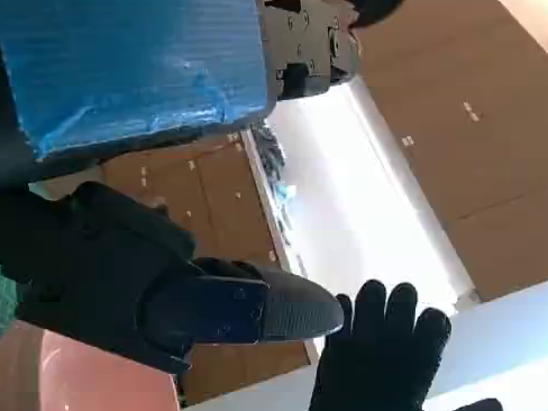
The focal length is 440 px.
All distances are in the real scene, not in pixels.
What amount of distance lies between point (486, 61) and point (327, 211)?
106.7 cm

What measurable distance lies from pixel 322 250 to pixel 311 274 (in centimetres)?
13.4

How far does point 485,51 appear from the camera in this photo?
2.137 m

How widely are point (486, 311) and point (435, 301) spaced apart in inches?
38.88

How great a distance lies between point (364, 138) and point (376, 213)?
453 mm

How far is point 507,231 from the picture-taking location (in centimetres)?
171.8

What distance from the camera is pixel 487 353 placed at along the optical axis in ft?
2.957

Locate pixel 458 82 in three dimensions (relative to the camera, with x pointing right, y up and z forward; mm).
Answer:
(886, 590, 2090)

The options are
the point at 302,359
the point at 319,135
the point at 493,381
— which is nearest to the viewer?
the point at 493,381

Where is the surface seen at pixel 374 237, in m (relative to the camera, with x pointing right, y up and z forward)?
(0.484, -0.153, 2.125)

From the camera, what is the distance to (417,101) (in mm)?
2107

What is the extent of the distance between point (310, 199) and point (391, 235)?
0.476 metres

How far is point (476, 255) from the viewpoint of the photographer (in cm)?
171.2

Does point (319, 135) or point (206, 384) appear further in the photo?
point (319, 135)

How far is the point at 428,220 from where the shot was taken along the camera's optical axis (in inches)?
74.59

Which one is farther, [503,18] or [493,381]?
[503,18]

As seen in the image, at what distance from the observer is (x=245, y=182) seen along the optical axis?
216.2 cm

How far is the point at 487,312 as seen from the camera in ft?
3.079

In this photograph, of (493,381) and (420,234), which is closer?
(493,381)

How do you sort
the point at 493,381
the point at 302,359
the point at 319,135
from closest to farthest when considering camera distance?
1. the point at 493,381
2. the point at 302,359
3. the point at 319,135

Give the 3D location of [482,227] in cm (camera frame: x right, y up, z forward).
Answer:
(83.2, -8.7, 175.2)

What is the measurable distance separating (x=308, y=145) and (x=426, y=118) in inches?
28.02

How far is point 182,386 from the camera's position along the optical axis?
1723mm
